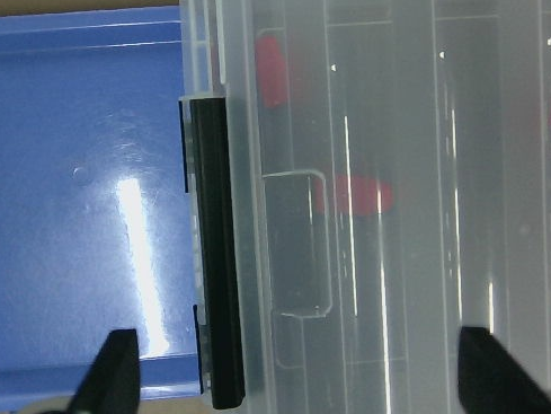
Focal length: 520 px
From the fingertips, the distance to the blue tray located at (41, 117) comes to 14.6 inches.
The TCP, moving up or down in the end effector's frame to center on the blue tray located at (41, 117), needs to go 2.0 inches up.
